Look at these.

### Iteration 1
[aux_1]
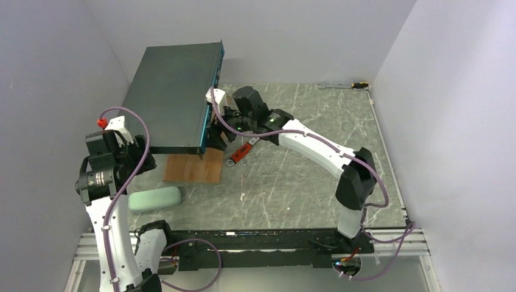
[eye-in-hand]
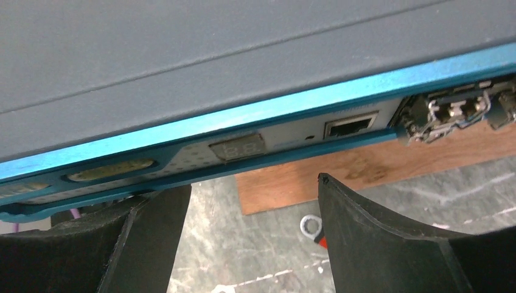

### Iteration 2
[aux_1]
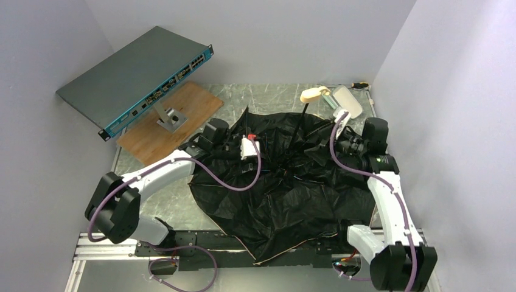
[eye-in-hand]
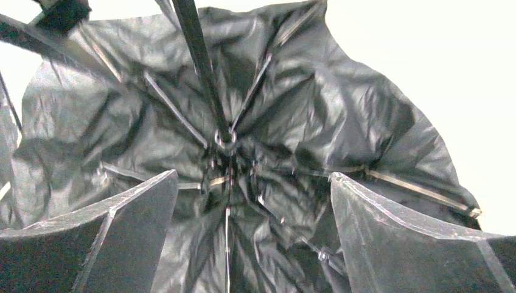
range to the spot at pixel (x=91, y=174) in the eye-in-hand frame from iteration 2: 14.9 inches
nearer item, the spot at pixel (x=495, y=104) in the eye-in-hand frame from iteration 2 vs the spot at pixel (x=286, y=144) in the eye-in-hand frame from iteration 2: The spot at pixel (x=286, y=144) in the eye-in-hand frame from iteration 2
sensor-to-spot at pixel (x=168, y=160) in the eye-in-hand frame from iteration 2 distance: 15.1 inches
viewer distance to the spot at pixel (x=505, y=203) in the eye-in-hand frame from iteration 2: 14.1 inches
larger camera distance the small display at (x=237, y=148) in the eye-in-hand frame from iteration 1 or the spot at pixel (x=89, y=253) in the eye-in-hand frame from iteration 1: The small display at (x=237, y=148) in the eye-in-hand frame from iteration 1
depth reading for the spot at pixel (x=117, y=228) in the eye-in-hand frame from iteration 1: 3.1 inches
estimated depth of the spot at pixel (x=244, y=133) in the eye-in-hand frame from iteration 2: 15.5 inches
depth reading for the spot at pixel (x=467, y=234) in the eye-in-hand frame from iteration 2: 2.4 inches
